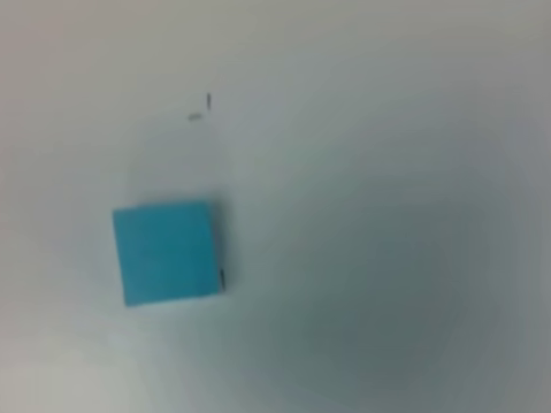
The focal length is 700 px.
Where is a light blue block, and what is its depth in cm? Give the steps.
Position in the image: (165, 242)
Opposite edges: (119, 258), (214, 245)
Size in the image = √((214 − 119)² + (258 − 245)²) = 96 px
True size ≈ 4.1 cm
Distance = focal length × true size / size in the image = 700 × 4.1 / 96 = 29.9 cm
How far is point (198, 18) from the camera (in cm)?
35.4
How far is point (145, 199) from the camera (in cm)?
34.7
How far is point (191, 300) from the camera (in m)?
0.347
